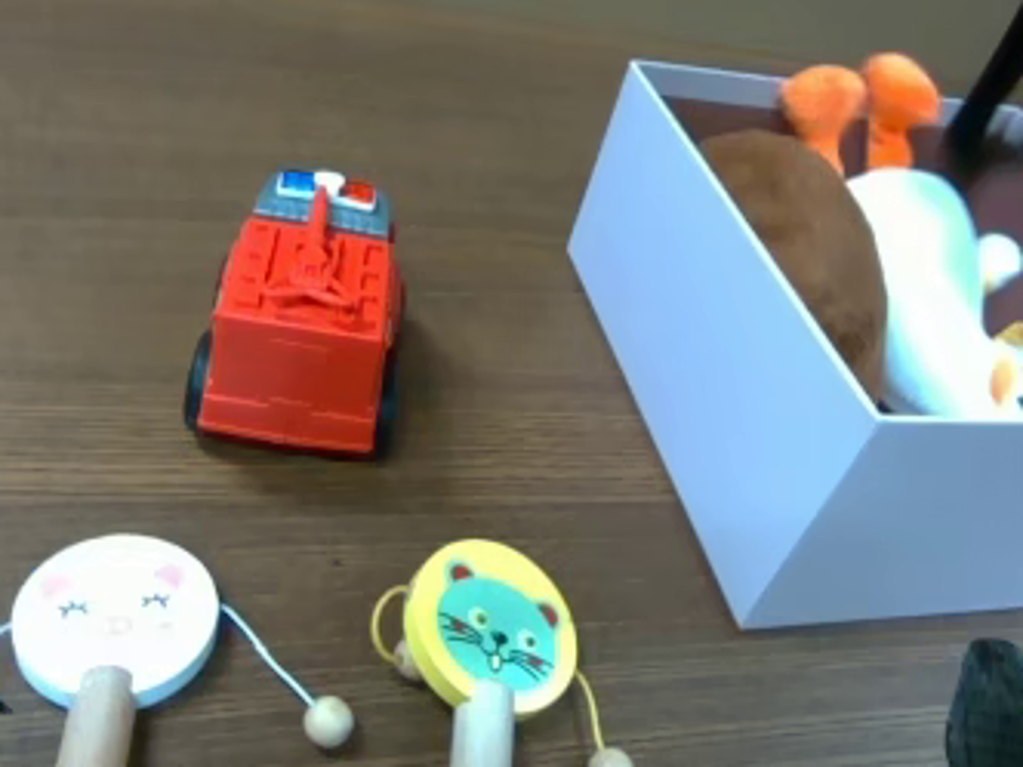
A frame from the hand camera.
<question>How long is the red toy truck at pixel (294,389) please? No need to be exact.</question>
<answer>83 mm.</answer>
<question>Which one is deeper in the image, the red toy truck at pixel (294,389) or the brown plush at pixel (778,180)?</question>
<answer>The brown plush.</answer>
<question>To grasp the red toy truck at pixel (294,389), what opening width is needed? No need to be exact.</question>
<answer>50 mm.</answer>
